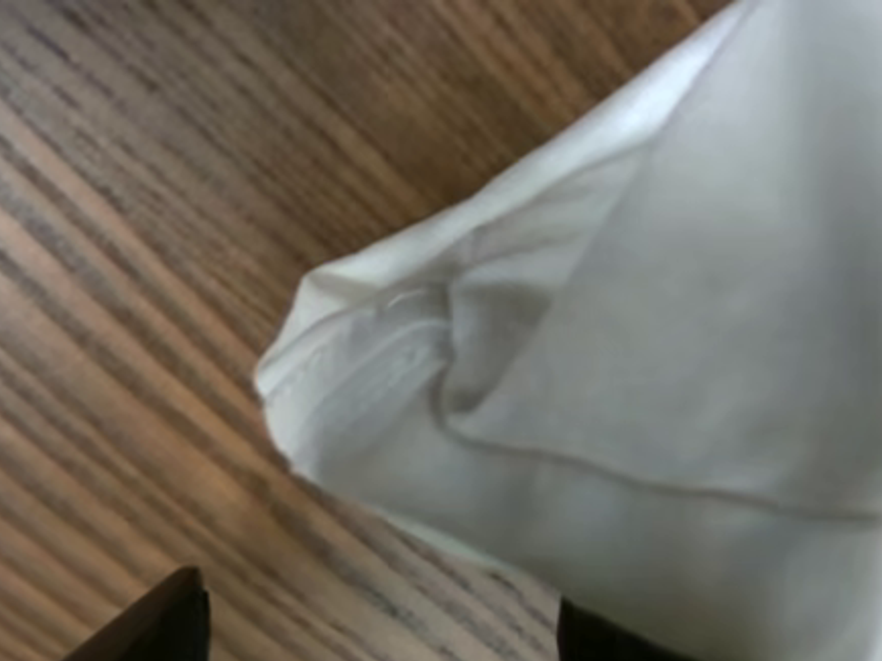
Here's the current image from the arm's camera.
The axial distance from the jaws to the white garment @ (665, 377) is 0.4 inches.
Relative to the jaws, the side-to-side position of the white garment @ (665, 377) is 1.5 inches right.
